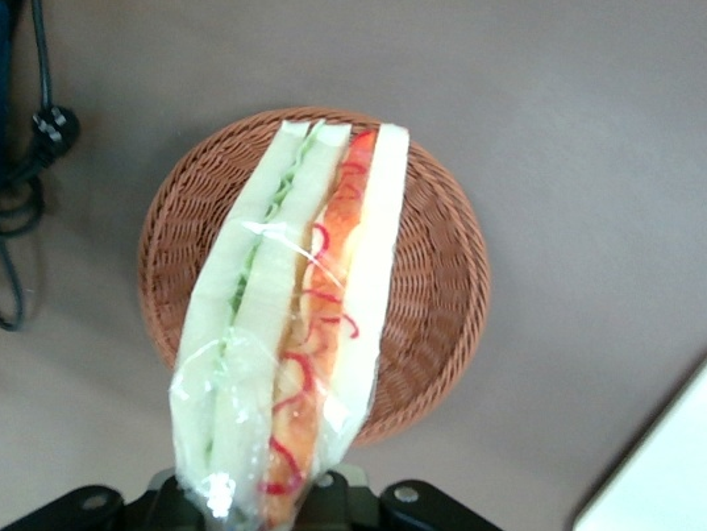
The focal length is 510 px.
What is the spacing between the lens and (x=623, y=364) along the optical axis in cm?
47.9

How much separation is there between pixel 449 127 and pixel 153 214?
258 mm

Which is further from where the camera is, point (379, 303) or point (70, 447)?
point (70, 447)

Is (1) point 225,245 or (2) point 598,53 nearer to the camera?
(1) point 225,245

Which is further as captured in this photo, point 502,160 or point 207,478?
point 502,160

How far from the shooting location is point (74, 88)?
44.5 centimetres

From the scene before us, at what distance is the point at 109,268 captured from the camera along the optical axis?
483mm

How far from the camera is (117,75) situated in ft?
1.446

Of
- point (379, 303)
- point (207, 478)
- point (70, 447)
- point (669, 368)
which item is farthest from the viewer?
point (70, 447)

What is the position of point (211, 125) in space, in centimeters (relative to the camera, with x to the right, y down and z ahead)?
(-12.6, -12.3, 44.7)

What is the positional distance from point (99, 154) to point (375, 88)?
25.7 centimetres

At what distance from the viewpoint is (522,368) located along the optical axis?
485 mm

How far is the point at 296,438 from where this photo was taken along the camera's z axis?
0.114 metres

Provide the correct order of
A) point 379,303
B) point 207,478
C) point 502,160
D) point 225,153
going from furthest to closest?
point 502,160
point 225,153
point 379,303
point 207,478

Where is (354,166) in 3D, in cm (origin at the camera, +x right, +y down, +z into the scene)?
(0.0, -3.1, 16.1)

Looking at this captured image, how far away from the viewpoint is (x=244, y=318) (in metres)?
0.126

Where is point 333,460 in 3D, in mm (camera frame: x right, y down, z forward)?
(-5, 46, 119)

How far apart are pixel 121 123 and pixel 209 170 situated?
0.111 m

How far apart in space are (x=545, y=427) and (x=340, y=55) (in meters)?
0.392

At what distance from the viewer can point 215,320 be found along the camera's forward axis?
126 mm

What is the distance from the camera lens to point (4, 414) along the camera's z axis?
528mm

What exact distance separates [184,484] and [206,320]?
0.038 metres

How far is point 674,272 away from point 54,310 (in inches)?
22.96
